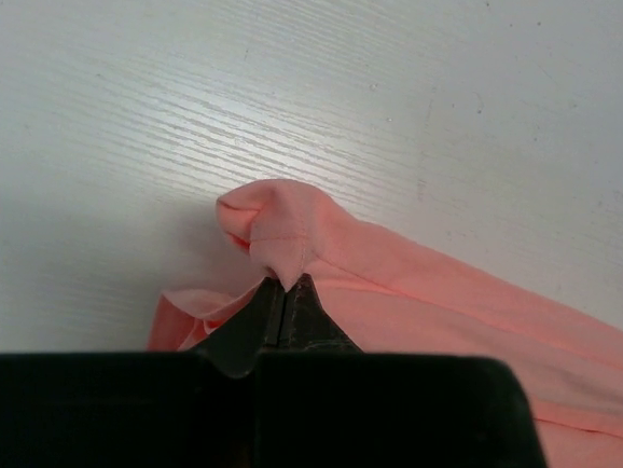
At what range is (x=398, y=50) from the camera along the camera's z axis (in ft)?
0.750

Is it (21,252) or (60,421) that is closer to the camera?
(60,421)

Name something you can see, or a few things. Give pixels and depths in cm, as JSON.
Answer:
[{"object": "t-shirt", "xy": [454, 306], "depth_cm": 24.6}]

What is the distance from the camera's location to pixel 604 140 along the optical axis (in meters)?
0.274

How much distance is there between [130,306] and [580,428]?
29.1 centimetres

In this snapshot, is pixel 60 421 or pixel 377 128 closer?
pixel 60 421

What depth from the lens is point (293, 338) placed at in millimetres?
88

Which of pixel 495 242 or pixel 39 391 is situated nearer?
pixel 39 391

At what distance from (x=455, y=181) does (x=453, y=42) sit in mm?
78

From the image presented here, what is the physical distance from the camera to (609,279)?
284 mm

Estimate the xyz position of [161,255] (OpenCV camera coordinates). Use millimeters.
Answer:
(-72, 10, 202)

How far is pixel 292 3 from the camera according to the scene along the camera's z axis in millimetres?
210

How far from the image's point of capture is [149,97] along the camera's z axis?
0.639ft

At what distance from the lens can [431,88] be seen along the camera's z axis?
236 millimetres

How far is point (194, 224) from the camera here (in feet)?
0.673

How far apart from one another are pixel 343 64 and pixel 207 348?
0.181 m

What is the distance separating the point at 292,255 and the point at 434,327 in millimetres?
109

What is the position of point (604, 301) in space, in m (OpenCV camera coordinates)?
(0.197, 0.045, 0.284)
